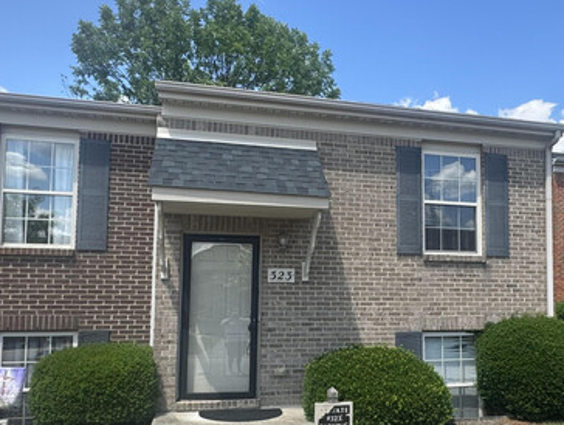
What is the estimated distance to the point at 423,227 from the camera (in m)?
8.23

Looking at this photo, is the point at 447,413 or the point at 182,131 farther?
the point at 182,131

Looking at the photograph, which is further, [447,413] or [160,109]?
[160,109]

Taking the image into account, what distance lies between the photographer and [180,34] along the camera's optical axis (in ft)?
78.0

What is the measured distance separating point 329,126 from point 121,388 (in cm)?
458

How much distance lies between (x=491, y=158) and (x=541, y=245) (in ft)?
5.49

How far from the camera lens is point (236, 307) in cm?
783

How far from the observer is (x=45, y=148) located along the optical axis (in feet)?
26.7

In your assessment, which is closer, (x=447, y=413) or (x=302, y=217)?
(x=447, y=413)

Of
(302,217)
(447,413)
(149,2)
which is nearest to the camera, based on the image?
(447,413)

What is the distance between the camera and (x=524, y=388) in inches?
263

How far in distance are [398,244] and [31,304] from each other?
16.9ft

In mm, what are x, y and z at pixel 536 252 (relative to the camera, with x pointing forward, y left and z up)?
(8326, -4202, -641)

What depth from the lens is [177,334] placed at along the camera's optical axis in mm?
7567

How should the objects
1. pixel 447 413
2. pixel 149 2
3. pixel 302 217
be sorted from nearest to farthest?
pixel 447 413 → pixel 302 217 → pixel 149 2

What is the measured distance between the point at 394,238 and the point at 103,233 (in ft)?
13.7

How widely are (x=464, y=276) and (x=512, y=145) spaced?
2338 mm

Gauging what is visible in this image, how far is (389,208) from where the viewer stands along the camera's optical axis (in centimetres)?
812

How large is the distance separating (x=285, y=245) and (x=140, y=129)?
2.67 meters

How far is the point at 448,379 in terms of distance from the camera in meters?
7.99

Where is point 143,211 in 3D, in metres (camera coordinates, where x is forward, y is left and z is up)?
(8.06, 1.93, -0.01)

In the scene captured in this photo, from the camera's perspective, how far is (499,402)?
7155 millimetres

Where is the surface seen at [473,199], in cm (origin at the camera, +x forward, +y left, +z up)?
(840, -311, 22)
